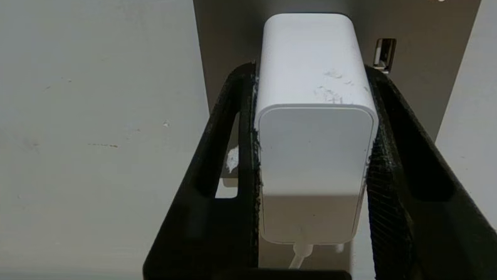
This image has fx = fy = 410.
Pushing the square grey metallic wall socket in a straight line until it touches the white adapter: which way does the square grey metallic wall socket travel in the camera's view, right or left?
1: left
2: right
1
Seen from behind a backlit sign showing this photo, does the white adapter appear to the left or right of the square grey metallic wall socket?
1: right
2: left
1
